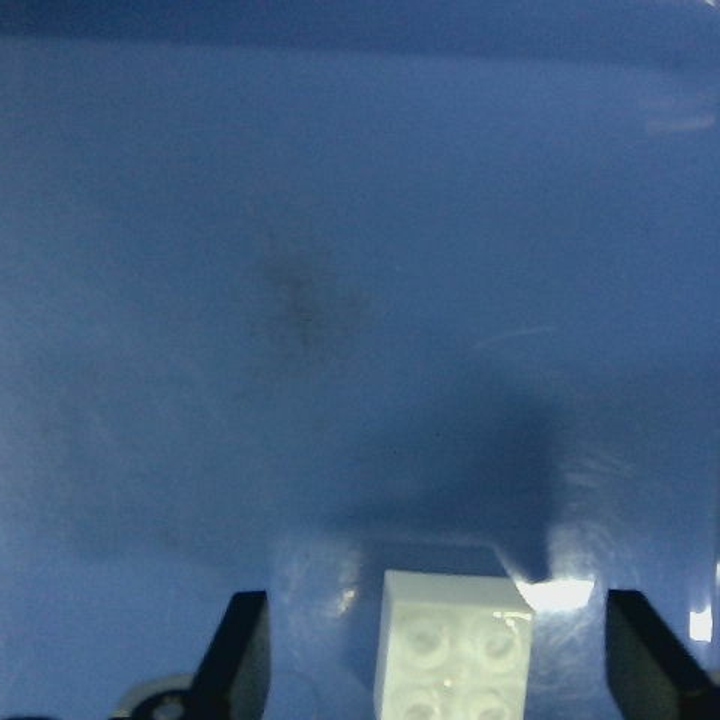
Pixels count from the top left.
Please say distance from gripper finger tip until the tray block seen at (453, 651). Report lengths in cm. Number only.
1

